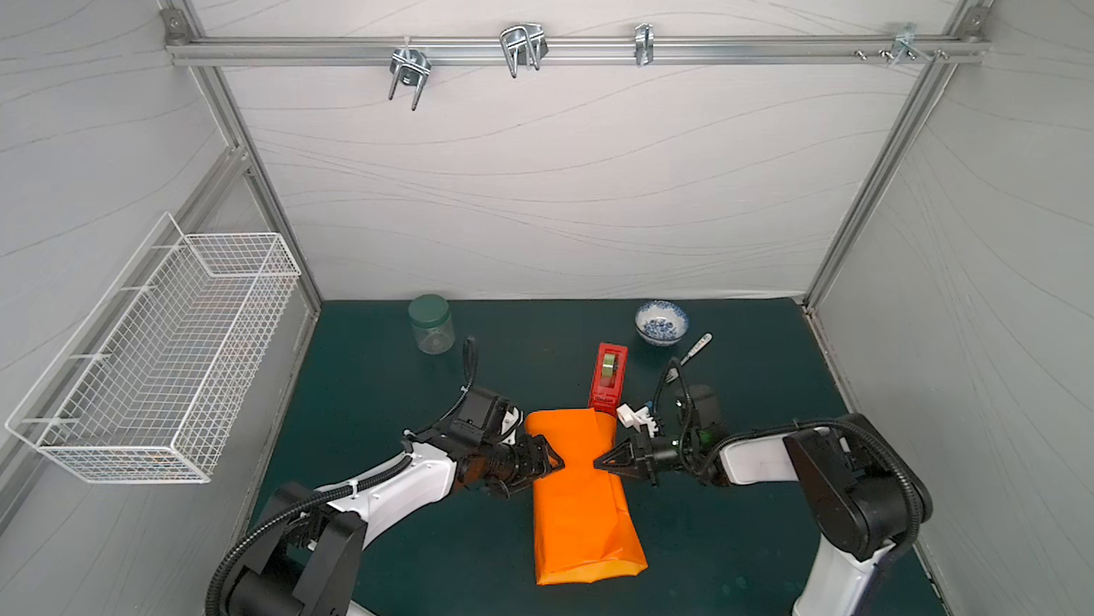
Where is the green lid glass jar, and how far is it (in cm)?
(430, 317), 107.8 cm
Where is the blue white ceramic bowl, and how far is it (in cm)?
(661, 325), 118.6 cm
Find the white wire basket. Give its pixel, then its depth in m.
(157, 383), 0.699 m
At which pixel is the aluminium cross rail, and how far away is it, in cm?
(876, 45), 81.6 cm
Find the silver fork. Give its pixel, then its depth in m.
(671, 375), 1.115 m
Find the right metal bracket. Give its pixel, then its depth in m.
(904, 44), 0.786 m
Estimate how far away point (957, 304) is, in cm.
85.5
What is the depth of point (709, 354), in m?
1.151
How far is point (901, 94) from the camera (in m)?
0.917
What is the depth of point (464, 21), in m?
0.810
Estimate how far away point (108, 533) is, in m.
0.673
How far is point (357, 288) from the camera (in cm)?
123.4
